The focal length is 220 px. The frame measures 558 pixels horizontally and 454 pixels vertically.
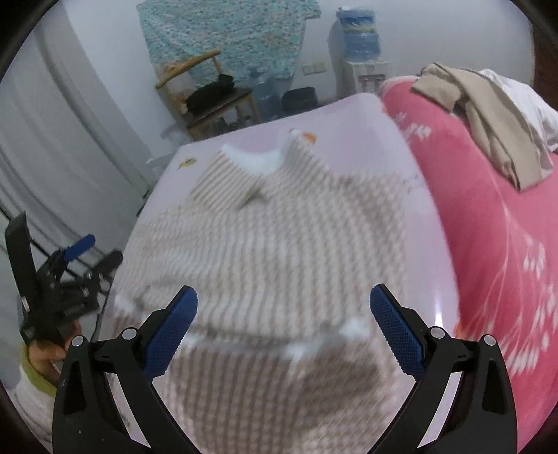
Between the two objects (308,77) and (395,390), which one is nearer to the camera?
(395,390)

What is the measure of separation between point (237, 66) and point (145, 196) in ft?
3.752

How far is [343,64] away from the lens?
1053 mm

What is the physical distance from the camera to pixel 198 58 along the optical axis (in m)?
0.858

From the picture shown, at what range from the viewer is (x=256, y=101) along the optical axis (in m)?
1.245

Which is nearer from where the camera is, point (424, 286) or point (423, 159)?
point (424, 286)

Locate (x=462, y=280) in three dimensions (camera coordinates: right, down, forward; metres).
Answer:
(0.164, 0.047, 0.142)

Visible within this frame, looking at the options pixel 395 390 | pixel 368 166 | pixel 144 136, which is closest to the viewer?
pixel 395 390

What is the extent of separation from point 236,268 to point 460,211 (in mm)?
241

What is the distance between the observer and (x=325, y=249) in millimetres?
198

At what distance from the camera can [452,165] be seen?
0.620ft

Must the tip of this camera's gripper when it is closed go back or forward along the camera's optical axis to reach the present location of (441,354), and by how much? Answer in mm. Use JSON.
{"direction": "back", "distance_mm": 81}

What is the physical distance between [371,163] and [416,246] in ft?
0.403

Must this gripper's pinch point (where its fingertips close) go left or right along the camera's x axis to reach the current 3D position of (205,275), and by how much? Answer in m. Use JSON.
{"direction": "left", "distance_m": 0.086}

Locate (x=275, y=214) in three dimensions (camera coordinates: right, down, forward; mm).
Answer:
(-9, -17, 243)

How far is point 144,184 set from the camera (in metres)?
1.310

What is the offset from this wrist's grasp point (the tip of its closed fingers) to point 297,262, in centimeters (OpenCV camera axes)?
(1.2, -0.6, 6.8)

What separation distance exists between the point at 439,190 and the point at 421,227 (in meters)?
0.060

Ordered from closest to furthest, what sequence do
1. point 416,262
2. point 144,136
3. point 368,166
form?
1. point 416,262
2. point 368,166
3. point 144,136

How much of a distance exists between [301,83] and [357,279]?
148.6 cm

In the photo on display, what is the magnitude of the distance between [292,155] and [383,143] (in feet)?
0.451

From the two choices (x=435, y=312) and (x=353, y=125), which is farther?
(x=353, y=125)

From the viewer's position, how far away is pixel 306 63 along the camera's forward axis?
1105 millimetres

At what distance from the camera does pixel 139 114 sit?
3.400ft

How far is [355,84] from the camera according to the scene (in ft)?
3.431

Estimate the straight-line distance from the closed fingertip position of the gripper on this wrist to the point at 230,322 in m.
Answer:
0.083

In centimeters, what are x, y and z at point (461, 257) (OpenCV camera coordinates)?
(16.9, 2.6, 15.0)
